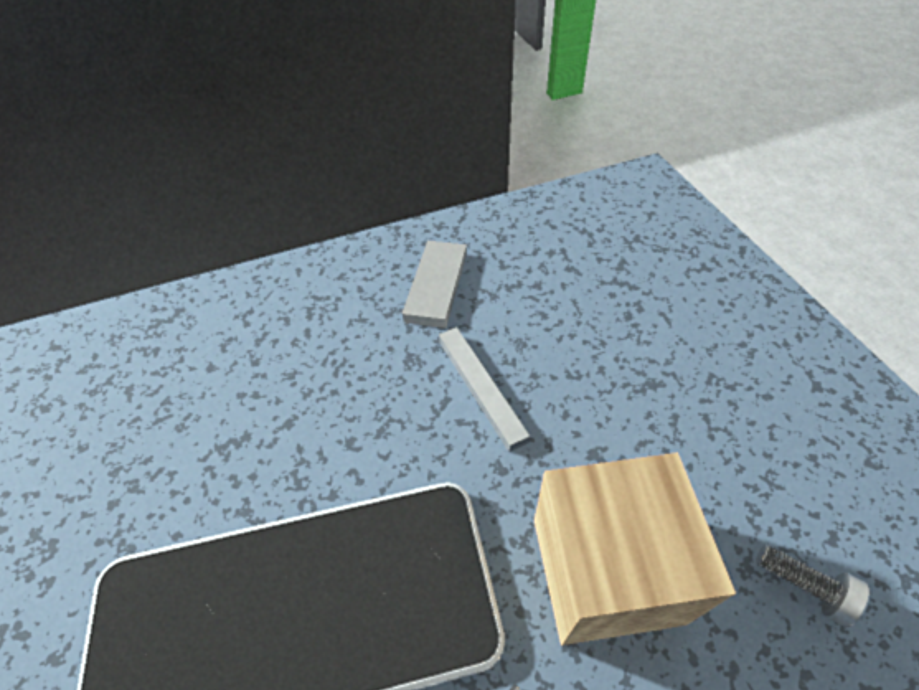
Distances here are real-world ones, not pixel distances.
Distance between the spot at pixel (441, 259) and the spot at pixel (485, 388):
9.9 centimetres
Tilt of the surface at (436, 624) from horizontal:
0°
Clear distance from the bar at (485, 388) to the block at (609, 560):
3.5 centimetres
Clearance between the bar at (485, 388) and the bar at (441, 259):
0.8 centimetres
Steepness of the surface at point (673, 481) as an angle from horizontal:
0°
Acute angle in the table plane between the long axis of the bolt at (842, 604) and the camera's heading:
53°
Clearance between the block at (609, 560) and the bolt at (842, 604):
3.3 centimetres
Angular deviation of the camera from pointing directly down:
39°
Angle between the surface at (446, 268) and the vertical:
90°
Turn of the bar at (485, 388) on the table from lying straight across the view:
63°
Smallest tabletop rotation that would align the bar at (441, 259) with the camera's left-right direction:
79°
